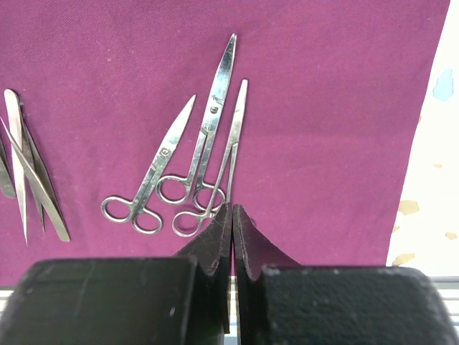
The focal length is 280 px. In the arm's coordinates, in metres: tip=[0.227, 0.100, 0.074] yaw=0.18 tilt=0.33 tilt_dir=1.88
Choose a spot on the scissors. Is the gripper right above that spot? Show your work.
Scissors: at (136, 205)
Where the gripper would land: (237, 155)
Offset right in the picture ≈ -0.084 m
Offset up in the picture ≈ -0.050 m
Picture right, in the arm's axes = (cos(yaw), sin(yaw)) = (cos(0.18), sin(0.18)) = (0.984, 0.179)
Picture up, in the arm's axes = (-sin(yaw), cos(yaw)) = (-0.179, 0.984)
Move = offset right × picture right + offset up × picture up = -0.084 × (0.984, 0.179) + (-0.050) × (-0.179, 0.984) = (-0.074, -0.064) m
Goal = tip + move = (0.227, 0.100) + (-0.074, -0.064) = (0.153, 0.036) m
Length of the move = √((-0.074)² + (-0.064)²) = 0.098 m
Lined up (within 0.02 m)? 0.098 ≥ 0.02, so no
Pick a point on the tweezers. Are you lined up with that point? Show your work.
Tweezers: at (27, 163)
Where the gripper would land: (237, 155)
Offset right in the picture ≈ -0.153 m
Offset up in the picture ≈ -0.005 m
Picture right, in the arm's axes = (cos(yaw), sin(yaw)) = (cos(0.18), sin(0.18)) = (0.984, 0.179)
Picture up, in the arm's axes = (-sin(yaw), cos(yaw)) = (-0.179, 0.984)
Move = offset right × picture right + offset up × picture up = -0.153 × (0.984, 0.179) + (-0.005) × (-0.179, 0.984) = (-0.150, -0.032) m
Goal = tip + move = (0.227, 0.100) + (-0.150, -0.032) = (0.077, 0.068) m
Length of the move = √((-0.150)² + (-0.032)²) = 0.153 m
Lined up (within 0.02 m)? 0.153 ≥ 0.02, so no
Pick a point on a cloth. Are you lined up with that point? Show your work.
Cloth: at (104, 73)
Where the gripper would land: (237, 155)
Offset right in the picture ≈ -0.083 m
Offset up in the picture ≈ 0.057 m
Picture right, in the arm's axes = (cos(yaw), sin(yaw)) = (cos(0.18), sin(0.18)) = (0.984, 0.179)
Picture up, in the arm's axes = (-sin(yaw), cos(yaw)) = (-0.179, 0.984)
Move = offset right × picture right + offset up × picture up = -0.083 × (0.984, 0.179) + 0.057 × (-0.179, 0.984) = (-0.092, 0.041) m
Goal = tip + move = (0.227, 0.100) + (-0.092, 0.041) = (0.135, 0.141) m
Length of the move = √((-0.092)² + 0.041²) = 0.101 m
Lined up (within 0.02 m)? 0.101 ≥ 0.02, so no
